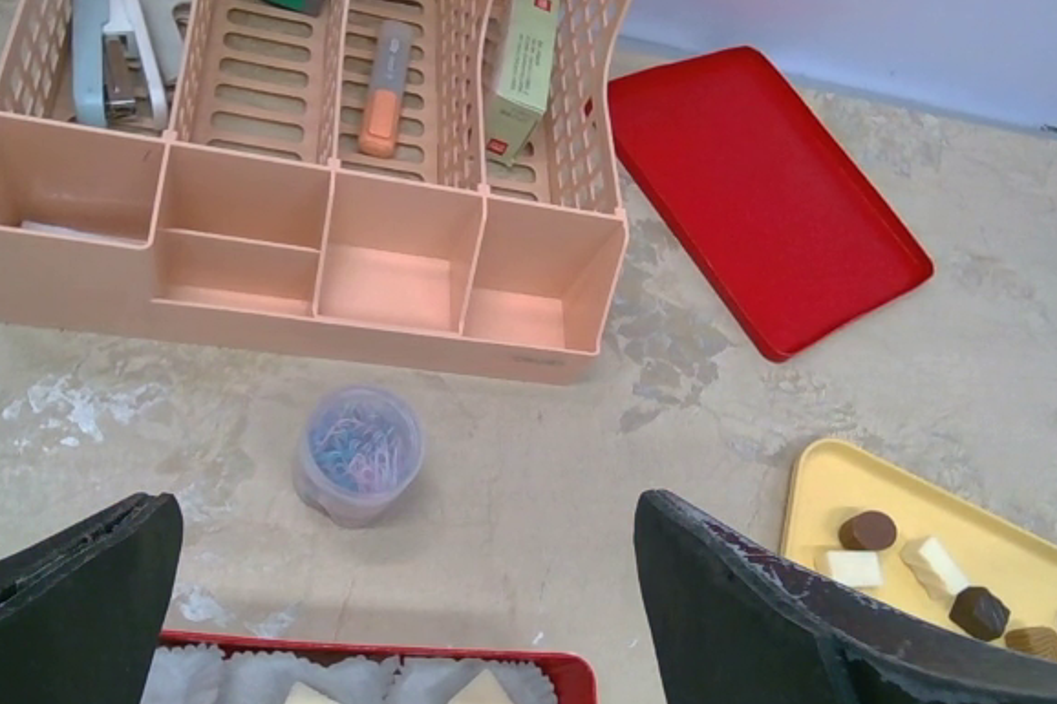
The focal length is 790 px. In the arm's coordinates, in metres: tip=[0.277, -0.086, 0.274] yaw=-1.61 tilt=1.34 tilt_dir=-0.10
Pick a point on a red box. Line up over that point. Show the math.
Red box: at (565, 670)
Where the gripper would land: (286, 679)
Error right in the image ≈ 0.129 m
Error up in the image ≈ 0.007 m
Image right, in the arm's axes = (cos(yaw), sin(yaw)) = (cos(-1.61), sin(-1.61)) = (-0.039, -0.999)
Image up, in the arm's axes = (-sin(yaw), cos(yaw)) = (0.999, -0.039)
Move = error right * image right + error up * image up = 0.129 * (-0.039, -0.999) + 0.007 * (0.999, -0.039) = (0.002, -0.129) m
Goal = tip + move = (0.277, -0.086) + (0.002, -0.129) = (0.279, -0.215) m
Distance to move = sqrt(0.002^2 + (-0.129)^2) = 0.129 m
Lined up before the move (within 0.02 m)? 0.129 >= 0.02, so no
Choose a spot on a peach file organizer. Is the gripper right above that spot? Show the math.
Peach file organizer: at (231, 233)
Where the gripper would land: (286, 679)
Error right in the image ≈ -0.053 m
Error up in the image ≈ 0.222 m
Image right, in the arm's axes = (cos(yaw), sin(yaw)) = (cos(-1.61), sin(-1.61)) = (-0.039, -0.999)
Image up, in the arm's axes = (-sin(yaw), cos(yaw)) = (0.999, -0.039)
Move = error right * image right + error up * image up = -0.053 * (-0.039, -0.999) + 0.222 * (0.999, -0.039) = (0.224, 0.044) m
Goal = tip + move = (0.277, -0.086) + (0.224, 0.044) = (0.501, -0.042) m
Distance to move = sqrt(0.224^2 + 0.044^2) = 0.228 m
Lined up (within 0.02 m)? 0.228 >= 0.02, so no
